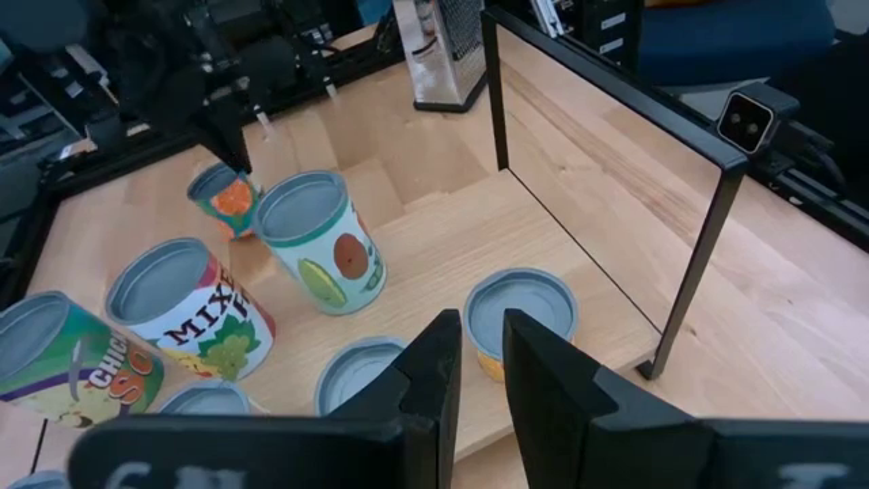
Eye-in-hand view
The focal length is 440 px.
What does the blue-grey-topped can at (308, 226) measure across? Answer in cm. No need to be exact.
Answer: 6 cm
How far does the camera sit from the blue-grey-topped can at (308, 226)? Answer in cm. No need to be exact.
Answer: 27 cm
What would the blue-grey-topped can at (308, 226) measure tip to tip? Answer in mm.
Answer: 103 mm
